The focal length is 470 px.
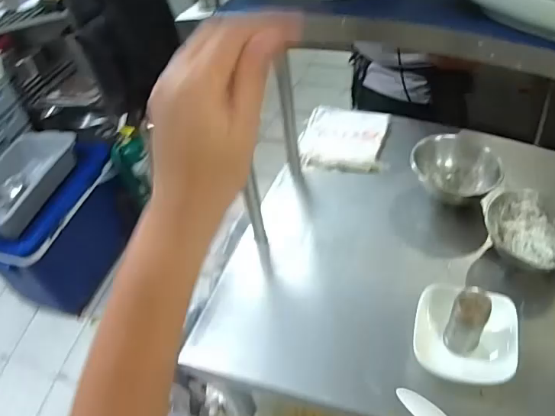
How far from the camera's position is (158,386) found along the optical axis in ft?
0.930

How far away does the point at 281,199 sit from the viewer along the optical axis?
0.903 metres

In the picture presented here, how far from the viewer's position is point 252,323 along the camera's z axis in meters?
0.732

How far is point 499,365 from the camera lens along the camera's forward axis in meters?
0.550

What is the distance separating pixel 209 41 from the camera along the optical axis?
0.855ft

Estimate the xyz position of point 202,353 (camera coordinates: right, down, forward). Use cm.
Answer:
(-11.5, 21.8, 68.6)

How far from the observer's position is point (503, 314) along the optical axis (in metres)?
0.601

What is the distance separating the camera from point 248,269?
818 millimetres

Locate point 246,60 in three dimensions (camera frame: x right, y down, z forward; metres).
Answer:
(-0.018, -0.087, 0.265)

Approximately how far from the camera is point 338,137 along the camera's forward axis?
38.94 inches

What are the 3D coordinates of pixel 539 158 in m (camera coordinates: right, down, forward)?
(0.997, -0.238, 1.611)

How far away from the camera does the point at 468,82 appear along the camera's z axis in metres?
1.224
